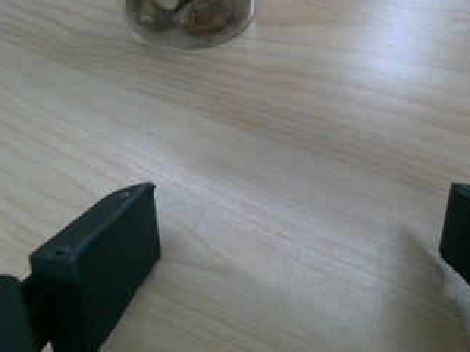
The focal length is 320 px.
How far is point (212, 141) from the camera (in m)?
0.119
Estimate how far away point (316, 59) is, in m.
0.143
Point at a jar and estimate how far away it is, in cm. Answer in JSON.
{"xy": [176, 25], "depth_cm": 13.2}
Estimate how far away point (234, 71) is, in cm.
13.7
